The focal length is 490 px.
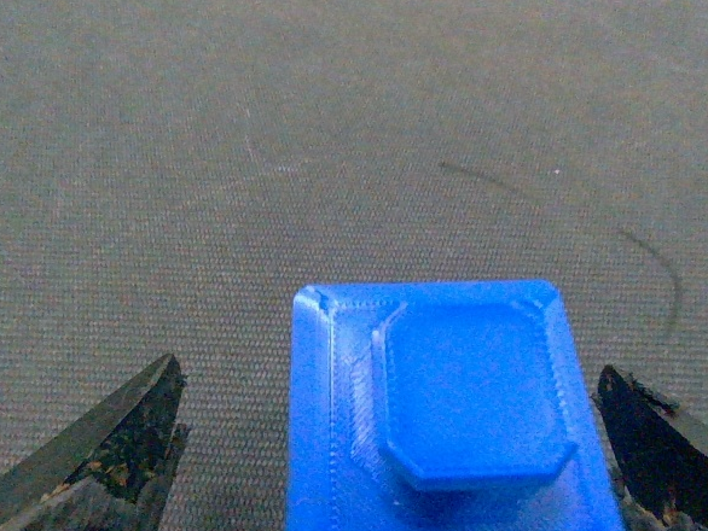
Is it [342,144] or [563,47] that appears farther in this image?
[563,47]

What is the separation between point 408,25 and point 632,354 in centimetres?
19.9

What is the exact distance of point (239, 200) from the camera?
180 millimetres

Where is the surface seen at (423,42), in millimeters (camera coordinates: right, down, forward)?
(35, -114, 250)

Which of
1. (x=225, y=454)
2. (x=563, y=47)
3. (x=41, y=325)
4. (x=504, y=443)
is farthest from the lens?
(x=563, y=47)

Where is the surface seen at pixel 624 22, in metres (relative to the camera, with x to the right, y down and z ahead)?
(0.148, -0.134, 0.269)

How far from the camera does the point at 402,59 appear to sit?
0.238 metres

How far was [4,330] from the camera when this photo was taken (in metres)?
0.152

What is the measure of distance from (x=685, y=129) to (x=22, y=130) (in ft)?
0.924

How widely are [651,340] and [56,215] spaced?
0.208 m

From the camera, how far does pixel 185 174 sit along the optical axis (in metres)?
0.187

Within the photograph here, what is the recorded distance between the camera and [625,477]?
88 mm

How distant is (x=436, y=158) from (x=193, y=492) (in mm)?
143

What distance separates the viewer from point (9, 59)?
0.748 feet

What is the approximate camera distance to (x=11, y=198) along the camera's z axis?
18.6 cm

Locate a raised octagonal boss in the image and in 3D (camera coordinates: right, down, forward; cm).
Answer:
(457, 420), at (1.3, 1.9, 6.0)

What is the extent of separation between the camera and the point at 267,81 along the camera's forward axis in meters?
0.224

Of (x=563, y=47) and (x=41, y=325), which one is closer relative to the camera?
(x=41, y=325)
